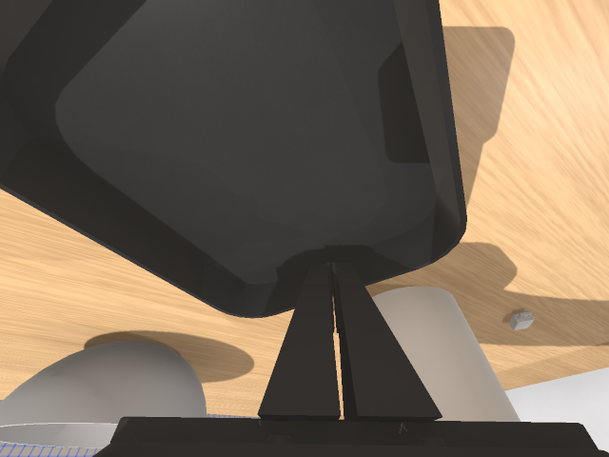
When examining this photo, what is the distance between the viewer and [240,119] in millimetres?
84

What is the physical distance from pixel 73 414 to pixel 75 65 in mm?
190

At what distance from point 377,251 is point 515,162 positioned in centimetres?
7.0

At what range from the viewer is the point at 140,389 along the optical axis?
16.7 cm

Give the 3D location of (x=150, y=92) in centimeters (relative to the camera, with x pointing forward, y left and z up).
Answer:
(7.7, 5.0, 4.4)

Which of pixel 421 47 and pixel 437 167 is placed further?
pixel 437 167

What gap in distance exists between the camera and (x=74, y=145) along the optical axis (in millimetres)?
88

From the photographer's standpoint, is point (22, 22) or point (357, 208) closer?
point (22, 22)

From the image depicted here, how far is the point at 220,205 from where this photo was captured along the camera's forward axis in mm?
110

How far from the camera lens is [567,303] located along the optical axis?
7.66 inches

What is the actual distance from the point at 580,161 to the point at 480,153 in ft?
0.154

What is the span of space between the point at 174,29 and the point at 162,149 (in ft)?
0.127

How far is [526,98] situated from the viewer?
85 mm

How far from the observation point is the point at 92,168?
95 mm

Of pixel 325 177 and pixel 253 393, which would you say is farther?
pixel 253 393

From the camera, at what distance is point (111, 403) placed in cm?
15.4

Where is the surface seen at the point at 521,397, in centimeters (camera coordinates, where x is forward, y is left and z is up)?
(38.8, -35.2, -27.3)
